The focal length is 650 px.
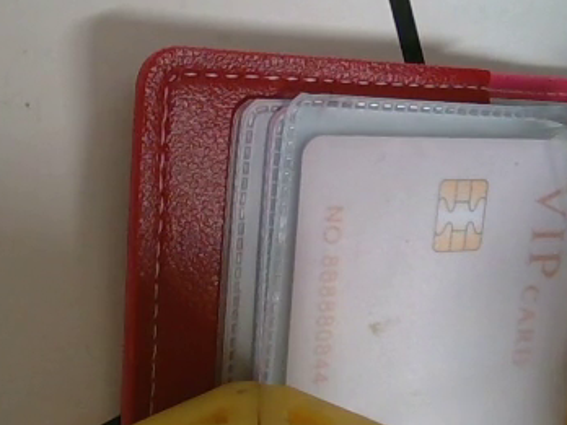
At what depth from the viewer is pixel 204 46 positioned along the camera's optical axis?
90 mm

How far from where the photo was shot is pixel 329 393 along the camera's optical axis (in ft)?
0.32

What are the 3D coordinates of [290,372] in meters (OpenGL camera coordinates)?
(0.001, -0.023, -0.095)

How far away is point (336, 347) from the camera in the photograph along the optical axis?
0.10 m

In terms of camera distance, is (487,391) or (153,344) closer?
(153,344)

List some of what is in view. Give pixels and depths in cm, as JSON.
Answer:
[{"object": "open card holder", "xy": [176, 212], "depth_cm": 8.7}]

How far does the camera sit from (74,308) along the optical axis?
0.288 feet

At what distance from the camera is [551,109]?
115mm

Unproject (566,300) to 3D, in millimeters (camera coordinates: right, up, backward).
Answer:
(48, -15, -114)

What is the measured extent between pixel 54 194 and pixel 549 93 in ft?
0.28

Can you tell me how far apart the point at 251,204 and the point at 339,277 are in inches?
0.67

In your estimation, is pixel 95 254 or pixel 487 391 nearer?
pixel 95 254

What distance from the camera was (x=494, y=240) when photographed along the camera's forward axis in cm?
10.5

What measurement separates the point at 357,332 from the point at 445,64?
4.8cm

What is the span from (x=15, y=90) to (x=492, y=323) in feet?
0.27

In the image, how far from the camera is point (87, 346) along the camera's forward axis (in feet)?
0.29

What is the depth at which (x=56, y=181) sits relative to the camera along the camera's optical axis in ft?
0.28
